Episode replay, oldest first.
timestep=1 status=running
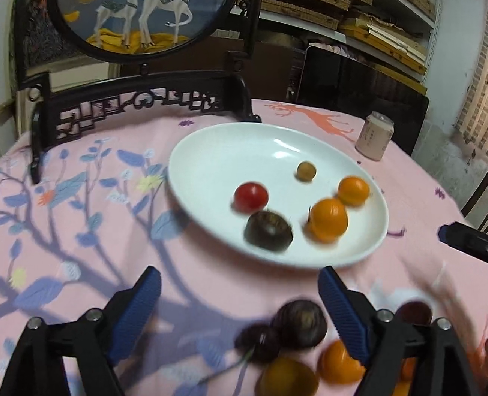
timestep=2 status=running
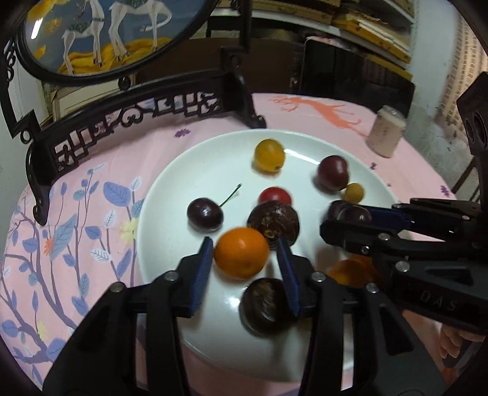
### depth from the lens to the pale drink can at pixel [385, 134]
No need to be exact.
About 257 mm

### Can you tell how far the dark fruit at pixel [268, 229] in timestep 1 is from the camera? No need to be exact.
About 186 mm

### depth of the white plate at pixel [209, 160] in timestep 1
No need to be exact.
About 280 mm

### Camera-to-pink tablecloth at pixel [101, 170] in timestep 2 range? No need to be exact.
About 202 mm

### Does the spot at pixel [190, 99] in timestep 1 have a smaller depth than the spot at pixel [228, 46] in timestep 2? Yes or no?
No

